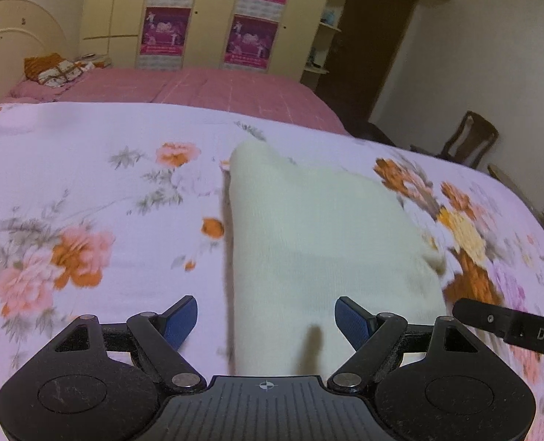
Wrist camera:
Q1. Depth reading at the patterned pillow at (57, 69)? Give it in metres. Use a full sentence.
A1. The camera sees the patterned pillow at (57, 69) at a depth of 1.117 meters.

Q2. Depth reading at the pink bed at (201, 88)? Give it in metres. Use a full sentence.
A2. The camera sees the pink bed at (201, 88) at a depth of 1.299 meters.

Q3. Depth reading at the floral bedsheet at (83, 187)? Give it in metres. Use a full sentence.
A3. The camera sees the floral bedsheet at (83, 187) at a depth of 0.229 meters.

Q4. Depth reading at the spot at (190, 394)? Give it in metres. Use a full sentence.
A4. The camera sees the spot at (190, 394) at a depth of 0.054 meters.

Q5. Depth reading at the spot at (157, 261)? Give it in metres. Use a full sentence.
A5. The camera sees the spot at (157, 261) at a depth of 0.196 meters.

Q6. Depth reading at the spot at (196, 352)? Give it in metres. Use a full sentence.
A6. The camera sees the spot at (196, 352) at a depth of 0.156 meters.

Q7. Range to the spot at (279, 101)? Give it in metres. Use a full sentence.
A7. The spot at (279, 101) lies at roughly 1.396 meters from the camera.

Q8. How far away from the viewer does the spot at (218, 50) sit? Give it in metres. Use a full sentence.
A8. The spot at (218, 50) sits 2.012 meters from the camera.

